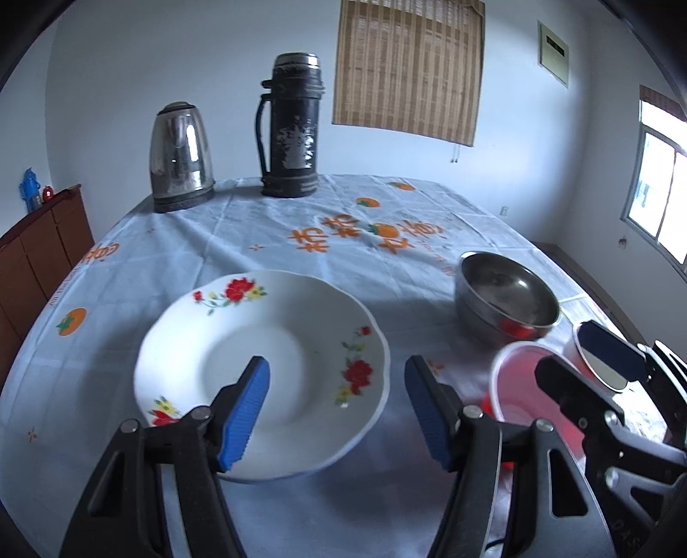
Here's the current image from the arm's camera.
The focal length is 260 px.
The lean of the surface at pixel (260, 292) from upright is 55 deg.
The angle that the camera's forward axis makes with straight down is 55 deg.
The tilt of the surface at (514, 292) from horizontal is 26 deg.
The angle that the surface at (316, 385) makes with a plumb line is 69 deg.
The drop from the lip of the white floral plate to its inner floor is 3 cm.
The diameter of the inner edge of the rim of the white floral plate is 16 cm.
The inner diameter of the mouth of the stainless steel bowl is 11 cm.
